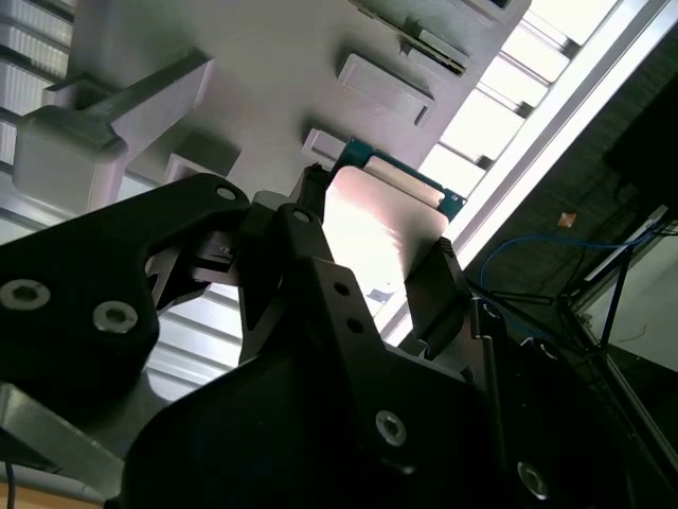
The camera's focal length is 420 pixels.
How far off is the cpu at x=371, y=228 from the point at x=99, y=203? approx. 9.3 cm
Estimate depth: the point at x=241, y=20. approx. 22.9 cm
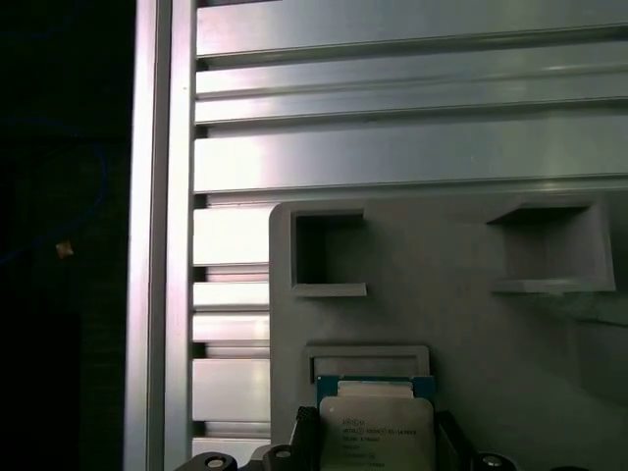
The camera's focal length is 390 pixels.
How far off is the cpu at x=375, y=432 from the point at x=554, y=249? approx. 12.5 cm
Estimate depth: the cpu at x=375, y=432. approx. 13.4 cm
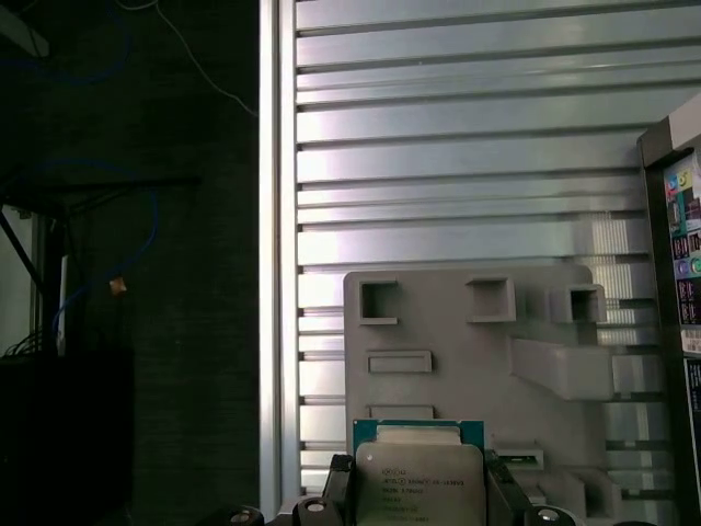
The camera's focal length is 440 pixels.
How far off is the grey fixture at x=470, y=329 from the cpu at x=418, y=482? approx. 25.6 cm
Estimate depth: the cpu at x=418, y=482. approx. 14.3 cm
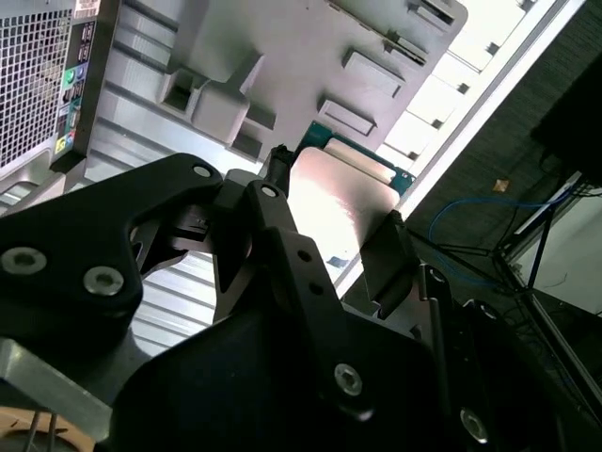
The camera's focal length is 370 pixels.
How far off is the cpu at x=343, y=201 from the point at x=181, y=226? approx. 7.0 cm
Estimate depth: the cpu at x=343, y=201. approx. 15.2 cm
